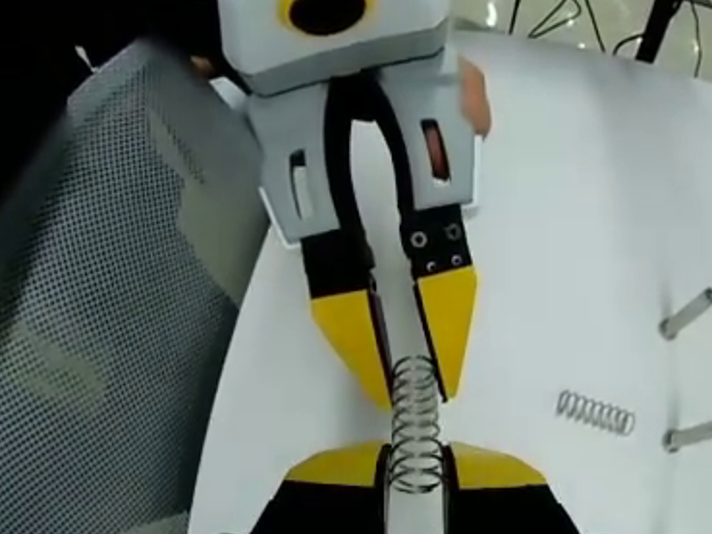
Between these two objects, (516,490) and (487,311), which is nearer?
(516,490)

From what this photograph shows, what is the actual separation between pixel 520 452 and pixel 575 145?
10.66 inches

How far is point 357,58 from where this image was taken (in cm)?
11.3

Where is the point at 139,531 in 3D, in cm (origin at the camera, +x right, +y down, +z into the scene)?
(-15.7, 18.0, 21.1)

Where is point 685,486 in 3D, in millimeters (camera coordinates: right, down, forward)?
(209, 146, 172)

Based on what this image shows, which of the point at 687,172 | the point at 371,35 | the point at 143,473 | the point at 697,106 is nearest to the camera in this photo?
the point at 371,35

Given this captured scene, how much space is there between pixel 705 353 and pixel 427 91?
272 mm

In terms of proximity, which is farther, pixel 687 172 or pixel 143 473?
pixel 687 172

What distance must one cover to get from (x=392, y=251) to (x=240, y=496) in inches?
7.79

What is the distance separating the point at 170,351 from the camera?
10.39 inches

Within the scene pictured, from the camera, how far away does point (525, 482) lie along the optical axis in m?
0.08

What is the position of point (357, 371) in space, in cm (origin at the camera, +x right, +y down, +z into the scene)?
(0.0, 3.8, 14.8)

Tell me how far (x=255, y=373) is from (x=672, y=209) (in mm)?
361

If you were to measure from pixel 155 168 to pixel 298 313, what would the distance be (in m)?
0.14

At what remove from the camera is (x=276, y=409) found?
24.7 cm

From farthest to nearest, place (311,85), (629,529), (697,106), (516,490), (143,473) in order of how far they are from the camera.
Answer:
(697,106), (143,473), (629,529), (311,85), (516,490)

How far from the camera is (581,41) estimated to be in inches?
66.22

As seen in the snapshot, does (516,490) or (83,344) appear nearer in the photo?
(516,490)

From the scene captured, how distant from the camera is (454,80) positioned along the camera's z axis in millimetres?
129

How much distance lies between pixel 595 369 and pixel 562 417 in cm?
4.0

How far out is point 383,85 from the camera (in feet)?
0.44

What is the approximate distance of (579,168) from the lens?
0.31m

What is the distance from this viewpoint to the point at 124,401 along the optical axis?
0.741ft
